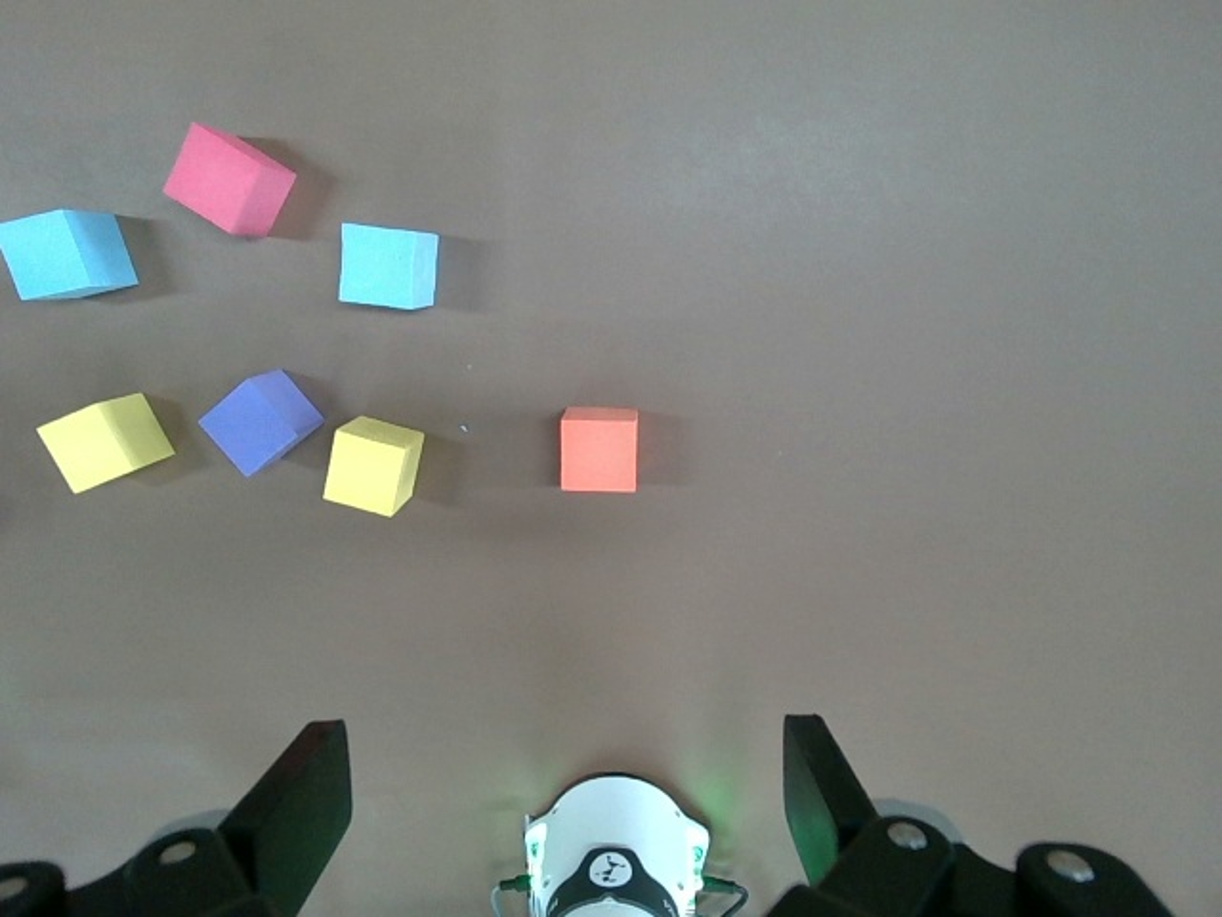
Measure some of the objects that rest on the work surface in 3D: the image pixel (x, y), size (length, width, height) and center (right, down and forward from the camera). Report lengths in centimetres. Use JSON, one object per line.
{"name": "pink cube", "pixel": [222, 178], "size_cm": [7.0, 6.5, 5.8], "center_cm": [-29.7, -22.1, 58.9]}
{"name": "blue cube", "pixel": [396, 268], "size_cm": [6.8, 5.9, 5.9], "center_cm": [-17.4, -15.5, 60.0]}
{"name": "orange cube", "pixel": [598, 444], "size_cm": [6.2, 5.9, 5.9], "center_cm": [-0.7, -1.2, 63.0]}
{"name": "blue cube", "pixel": [268, 415], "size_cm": [7.1, 6.4, 5.9], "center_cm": [-29.3, -3.5, 63.7]}
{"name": "yellow cube", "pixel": [373, 467], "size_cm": [7.0, 6.9, 6.0], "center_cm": [-19.8, 0.2, 64.2]}

